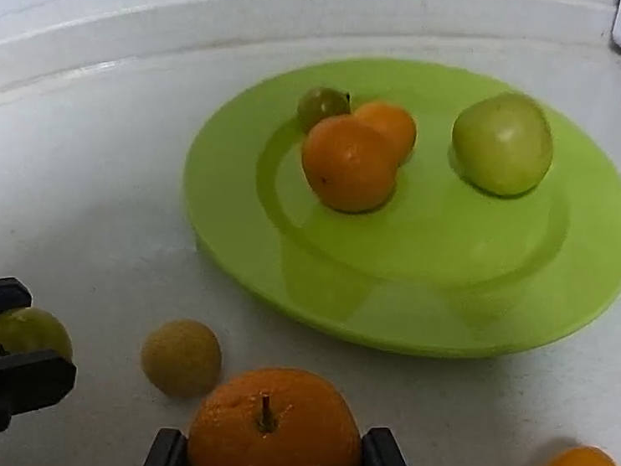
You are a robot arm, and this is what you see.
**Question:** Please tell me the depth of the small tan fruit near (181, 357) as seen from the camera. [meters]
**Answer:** roughly 0.168 meters

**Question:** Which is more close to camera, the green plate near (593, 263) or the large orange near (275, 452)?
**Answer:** the large orange

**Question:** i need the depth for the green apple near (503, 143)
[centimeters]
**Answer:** roughly 20.7 centimeters

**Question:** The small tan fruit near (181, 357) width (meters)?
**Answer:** roughly 0.028 meters

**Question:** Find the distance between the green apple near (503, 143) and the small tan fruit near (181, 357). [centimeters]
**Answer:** roughly 16.5 centimeters

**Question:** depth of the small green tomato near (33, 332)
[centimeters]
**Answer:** roughly 13.9 centimeters

